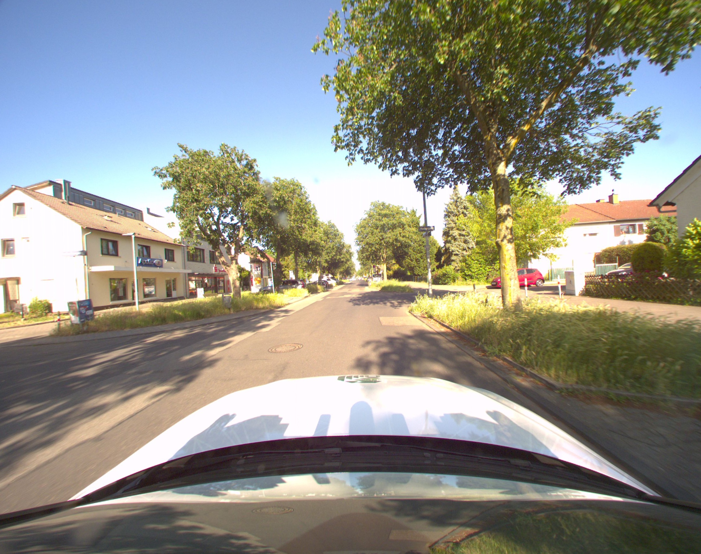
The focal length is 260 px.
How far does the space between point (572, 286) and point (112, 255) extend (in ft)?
102

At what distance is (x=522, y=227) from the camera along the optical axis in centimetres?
2407

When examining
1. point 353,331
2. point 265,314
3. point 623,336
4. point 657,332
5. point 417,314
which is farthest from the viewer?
point 265,314

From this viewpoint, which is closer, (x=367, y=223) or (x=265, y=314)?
(x=265, y=314)

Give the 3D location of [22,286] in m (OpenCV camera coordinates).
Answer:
(-23.76, 0.76, 18.72)

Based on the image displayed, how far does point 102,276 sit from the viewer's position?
20285 millimetres

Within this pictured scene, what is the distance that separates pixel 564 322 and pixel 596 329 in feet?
1.27

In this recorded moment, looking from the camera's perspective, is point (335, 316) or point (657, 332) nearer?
point (657, 332)

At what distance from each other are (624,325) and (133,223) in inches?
1441

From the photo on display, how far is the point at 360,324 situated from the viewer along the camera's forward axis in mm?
8384

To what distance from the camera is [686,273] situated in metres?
7.60

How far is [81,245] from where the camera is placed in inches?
742

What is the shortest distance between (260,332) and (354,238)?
101 feet

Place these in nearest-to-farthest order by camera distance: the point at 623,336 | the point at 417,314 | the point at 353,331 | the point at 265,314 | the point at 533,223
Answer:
the point at 623,336 → the point at 353,331 → the point at 417,314 → the point at 265,314 → the point at 533,223

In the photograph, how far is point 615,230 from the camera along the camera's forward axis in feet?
91.6

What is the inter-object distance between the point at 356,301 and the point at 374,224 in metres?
18.9

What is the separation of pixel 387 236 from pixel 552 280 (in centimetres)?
1674

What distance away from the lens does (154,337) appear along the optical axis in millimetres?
8600

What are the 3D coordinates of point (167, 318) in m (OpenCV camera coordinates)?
(-8.20, 1.84, 11.45)

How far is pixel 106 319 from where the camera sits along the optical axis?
10.5 metres

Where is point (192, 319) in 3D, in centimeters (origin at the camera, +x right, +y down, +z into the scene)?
(-734, 197, 1180)

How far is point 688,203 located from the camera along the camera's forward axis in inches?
371

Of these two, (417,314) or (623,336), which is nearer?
(623,336)
